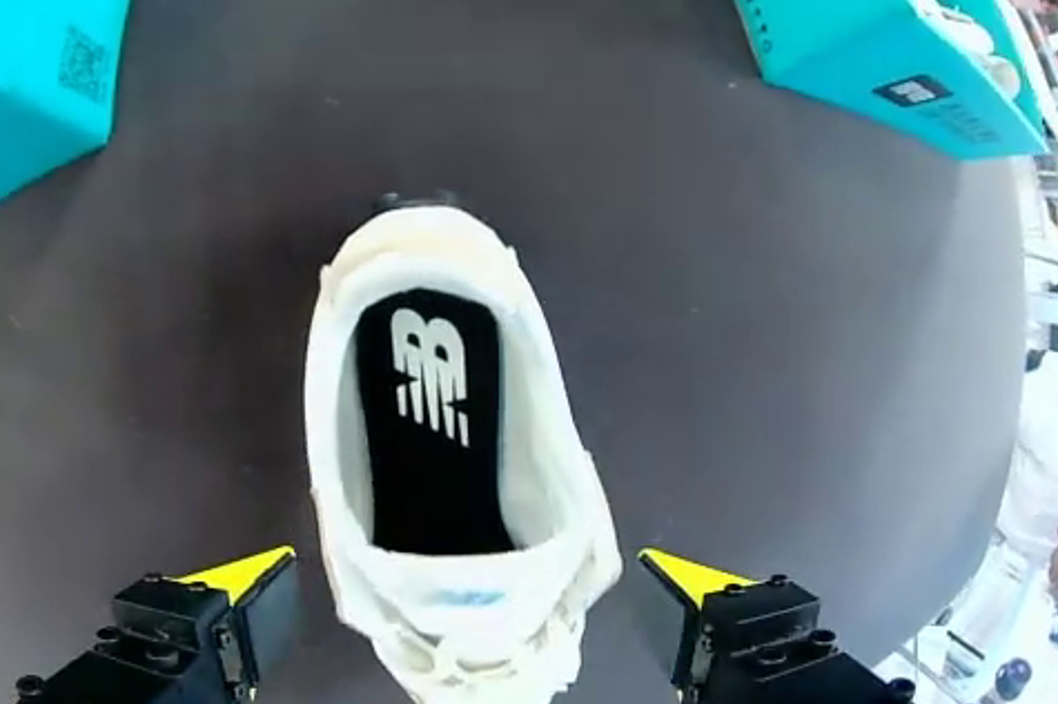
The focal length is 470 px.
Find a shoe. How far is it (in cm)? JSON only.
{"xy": [459, 497], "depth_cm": 20.5}
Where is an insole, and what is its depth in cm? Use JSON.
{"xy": [428, 346], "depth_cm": 18.6}
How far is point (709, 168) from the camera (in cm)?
22.6
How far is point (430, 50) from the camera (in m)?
0.199
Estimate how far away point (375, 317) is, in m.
0.183
